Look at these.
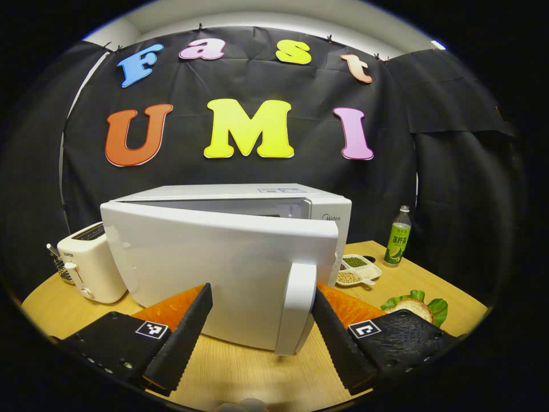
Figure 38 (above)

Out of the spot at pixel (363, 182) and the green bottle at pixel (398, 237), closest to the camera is the green bottle at pixel (398, 237).
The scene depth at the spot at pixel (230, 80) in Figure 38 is 22.5in.
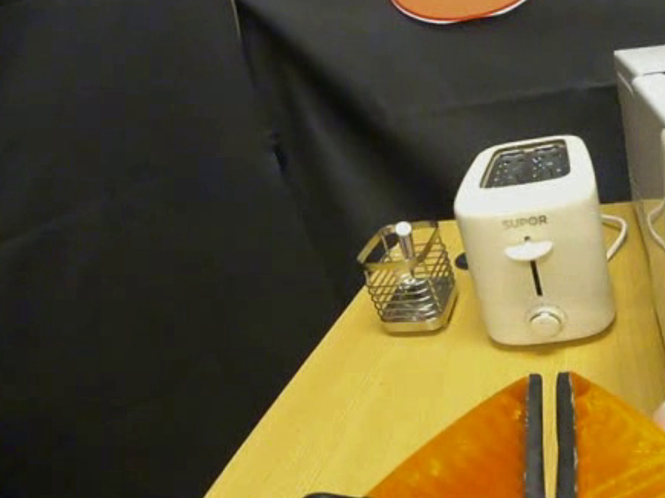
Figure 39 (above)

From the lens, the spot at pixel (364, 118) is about 29.7in away.
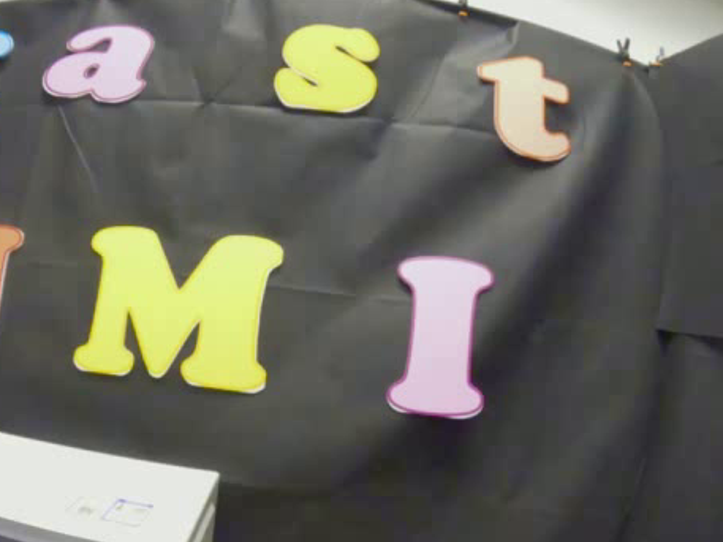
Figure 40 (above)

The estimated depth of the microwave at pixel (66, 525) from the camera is 15.5in.
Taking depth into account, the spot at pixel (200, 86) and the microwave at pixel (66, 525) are 35.2in apart.
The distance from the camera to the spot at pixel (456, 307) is 34.3in.
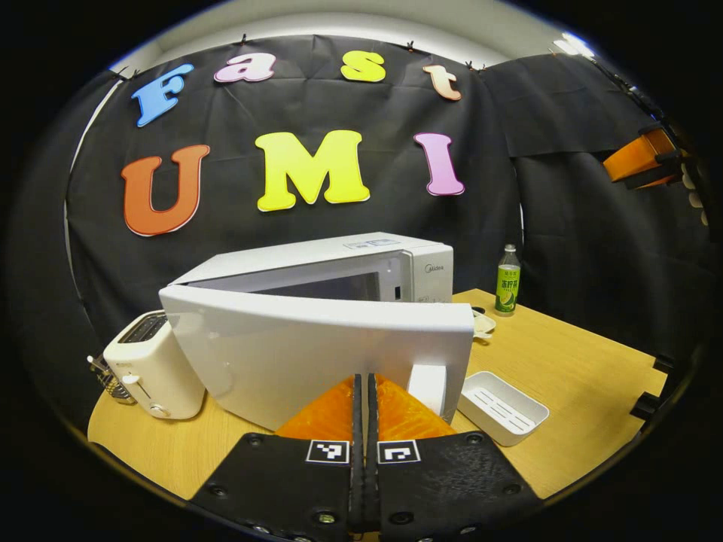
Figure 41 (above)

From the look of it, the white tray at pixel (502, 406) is 9.9in from the camera.
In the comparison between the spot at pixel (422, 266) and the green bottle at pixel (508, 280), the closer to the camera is the spot at pixel (422, 266).
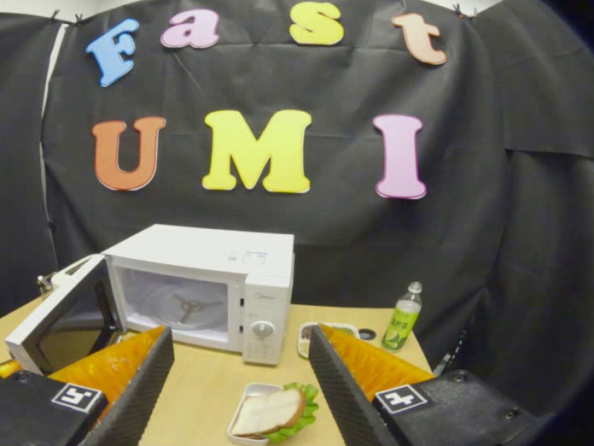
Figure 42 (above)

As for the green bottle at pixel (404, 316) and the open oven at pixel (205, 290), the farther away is the open oven.
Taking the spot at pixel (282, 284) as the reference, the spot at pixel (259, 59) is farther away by 12.3in.
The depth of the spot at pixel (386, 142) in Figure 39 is 30.1in.
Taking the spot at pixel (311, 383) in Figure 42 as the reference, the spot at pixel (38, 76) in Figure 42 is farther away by 3.9in.
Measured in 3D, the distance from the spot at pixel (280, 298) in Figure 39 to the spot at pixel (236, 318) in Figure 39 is 3.6in.
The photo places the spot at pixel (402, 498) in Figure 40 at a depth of 31.5in.
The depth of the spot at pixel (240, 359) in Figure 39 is 31.9in.
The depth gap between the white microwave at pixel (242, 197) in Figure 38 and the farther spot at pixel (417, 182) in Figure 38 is 16.4in.
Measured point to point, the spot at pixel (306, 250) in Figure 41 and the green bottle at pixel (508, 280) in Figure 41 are 18.3in apart.
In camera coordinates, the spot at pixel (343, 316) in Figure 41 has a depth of 5.5in.
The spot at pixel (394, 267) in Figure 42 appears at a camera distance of 35.4in.
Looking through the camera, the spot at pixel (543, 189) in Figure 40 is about 36.0in away.
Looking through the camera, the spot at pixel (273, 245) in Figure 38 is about 5.3in away.
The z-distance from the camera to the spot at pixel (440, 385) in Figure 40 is 33.1in.
